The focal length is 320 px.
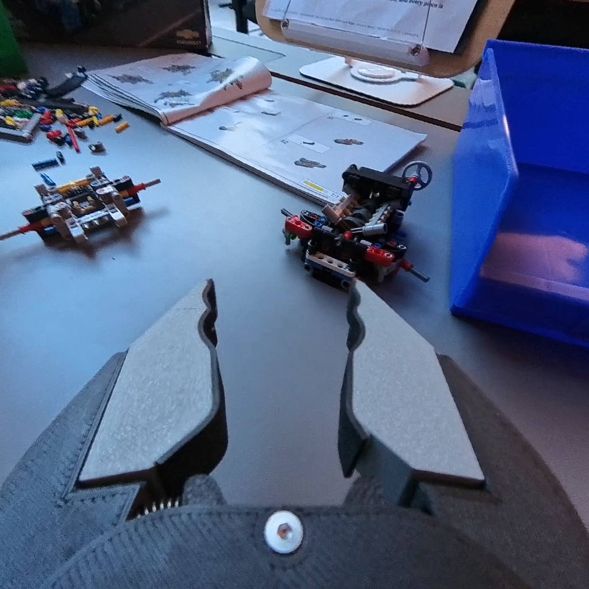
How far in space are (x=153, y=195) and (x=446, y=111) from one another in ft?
1.419

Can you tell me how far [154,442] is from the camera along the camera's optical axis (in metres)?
0.064

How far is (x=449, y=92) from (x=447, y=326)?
48.7cm

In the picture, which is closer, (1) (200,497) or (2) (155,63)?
(1) (200,497)

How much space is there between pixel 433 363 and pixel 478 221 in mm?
148

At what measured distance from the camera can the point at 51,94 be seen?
0.462 m

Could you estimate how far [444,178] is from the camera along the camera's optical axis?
362 mm

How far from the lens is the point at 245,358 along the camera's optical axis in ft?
0.651

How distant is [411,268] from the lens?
23.9 cm

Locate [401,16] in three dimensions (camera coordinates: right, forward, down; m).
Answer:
(0.130, 0.422, -0.339)

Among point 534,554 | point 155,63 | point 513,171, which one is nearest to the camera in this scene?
point 534,554

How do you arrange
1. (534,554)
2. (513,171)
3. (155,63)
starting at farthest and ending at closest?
1. (155,63)
2. (513,171)
3. (534,554)

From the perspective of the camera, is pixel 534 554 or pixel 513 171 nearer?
pixel 534 554

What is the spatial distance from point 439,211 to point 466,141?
74mm

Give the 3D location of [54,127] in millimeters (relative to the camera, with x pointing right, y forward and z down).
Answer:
(-303, 405, -208)

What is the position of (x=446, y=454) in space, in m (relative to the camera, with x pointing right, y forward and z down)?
(0.031, 0.065, 0.033)

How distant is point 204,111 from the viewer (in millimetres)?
444

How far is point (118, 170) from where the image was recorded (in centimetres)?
34.2

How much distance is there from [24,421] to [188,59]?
0.646 metres

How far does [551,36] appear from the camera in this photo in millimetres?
1292

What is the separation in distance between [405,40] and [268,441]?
1.615 ft

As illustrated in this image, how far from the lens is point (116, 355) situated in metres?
0.087
